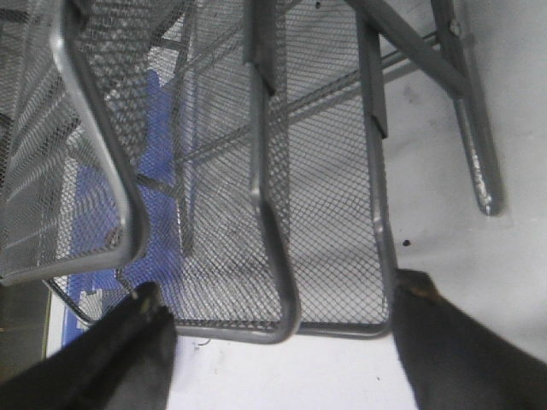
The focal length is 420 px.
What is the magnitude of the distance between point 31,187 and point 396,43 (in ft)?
0.659

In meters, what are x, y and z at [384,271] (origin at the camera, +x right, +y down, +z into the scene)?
(0.044, 0.029, 0.163)

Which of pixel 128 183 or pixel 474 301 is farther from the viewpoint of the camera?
pixel 474 301

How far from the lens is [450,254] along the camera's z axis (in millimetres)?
209

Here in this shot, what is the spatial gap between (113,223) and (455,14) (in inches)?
7.49

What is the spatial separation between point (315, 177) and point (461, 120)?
10.3 cm

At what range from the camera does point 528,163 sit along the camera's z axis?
0.190m

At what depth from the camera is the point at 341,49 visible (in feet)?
0.916

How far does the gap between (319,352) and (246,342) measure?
11.2 centimetres

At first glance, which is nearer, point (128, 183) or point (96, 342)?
point (96, 342)

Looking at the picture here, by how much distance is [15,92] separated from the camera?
1.040 ft

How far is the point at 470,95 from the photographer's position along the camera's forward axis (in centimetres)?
20.1

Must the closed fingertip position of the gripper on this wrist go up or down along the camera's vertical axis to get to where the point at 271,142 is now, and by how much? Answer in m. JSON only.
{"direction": "up", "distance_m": 0.048}

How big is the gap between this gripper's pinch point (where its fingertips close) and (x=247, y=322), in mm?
60

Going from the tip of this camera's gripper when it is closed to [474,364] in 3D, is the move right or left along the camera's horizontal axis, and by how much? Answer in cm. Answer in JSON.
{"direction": "right", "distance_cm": 3.4}

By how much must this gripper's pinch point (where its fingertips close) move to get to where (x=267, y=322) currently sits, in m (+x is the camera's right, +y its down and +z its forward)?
(-0.004, 0.016, 0.042)

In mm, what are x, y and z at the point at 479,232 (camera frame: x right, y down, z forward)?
(99, 18, 201)

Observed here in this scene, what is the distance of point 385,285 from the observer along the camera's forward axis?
16.4 cm

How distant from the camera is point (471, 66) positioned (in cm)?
21.5

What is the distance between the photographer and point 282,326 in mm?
135

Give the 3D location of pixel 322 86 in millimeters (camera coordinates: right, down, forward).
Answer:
(35, -73, 285)

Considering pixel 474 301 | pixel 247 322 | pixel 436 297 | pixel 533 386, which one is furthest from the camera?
pixel 474 301

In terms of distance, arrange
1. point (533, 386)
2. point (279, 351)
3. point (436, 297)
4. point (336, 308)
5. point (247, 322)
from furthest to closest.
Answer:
point (279, 351) > point (336, 308) > point (247, 322) > point (436, 297) > point (533, 386)

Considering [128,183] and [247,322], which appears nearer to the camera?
[128,183]

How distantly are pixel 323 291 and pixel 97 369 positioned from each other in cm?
20.0

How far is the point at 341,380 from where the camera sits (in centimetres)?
24.7

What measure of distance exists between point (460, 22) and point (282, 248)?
0.177 metres
